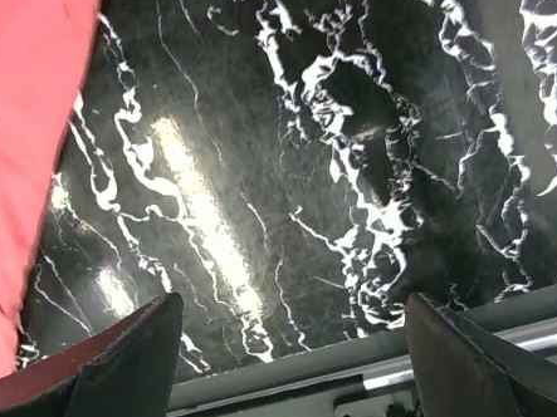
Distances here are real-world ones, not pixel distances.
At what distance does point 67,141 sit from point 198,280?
0.143m

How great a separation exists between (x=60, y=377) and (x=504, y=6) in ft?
1.043

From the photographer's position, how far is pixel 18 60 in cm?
33.4

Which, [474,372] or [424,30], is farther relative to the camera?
[424,30]

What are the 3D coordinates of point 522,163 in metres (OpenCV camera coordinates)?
(0.167, -0.031, 0.332)

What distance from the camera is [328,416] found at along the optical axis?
16.82 inches

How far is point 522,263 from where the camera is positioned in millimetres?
356

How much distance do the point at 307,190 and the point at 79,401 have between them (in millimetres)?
287

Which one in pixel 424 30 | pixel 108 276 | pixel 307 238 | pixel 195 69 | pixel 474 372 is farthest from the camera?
pixel 108 276

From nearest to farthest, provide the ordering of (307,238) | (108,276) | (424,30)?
(424,30)
(307,238)
(108,276)

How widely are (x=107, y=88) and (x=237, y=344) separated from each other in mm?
225

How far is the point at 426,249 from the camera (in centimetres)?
36.3

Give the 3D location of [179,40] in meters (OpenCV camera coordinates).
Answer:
(-0.065, -0.110, 0.334)

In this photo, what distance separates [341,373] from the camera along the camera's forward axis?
41.7cm

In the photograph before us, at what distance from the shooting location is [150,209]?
0.380m

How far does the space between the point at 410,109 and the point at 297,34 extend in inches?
3.50

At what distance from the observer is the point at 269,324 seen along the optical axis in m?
0.404

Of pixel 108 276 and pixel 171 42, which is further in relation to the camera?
pixel 108 276

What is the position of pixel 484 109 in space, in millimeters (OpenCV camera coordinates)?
(136, -65, 323)

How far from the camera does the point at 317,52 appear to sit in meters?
0.325

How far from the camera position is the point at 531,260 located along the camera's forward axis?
35.5 centimetres

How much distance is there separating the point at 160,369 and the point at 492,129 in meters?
0.281

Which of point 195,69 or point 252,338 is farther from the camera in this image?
point 252,338
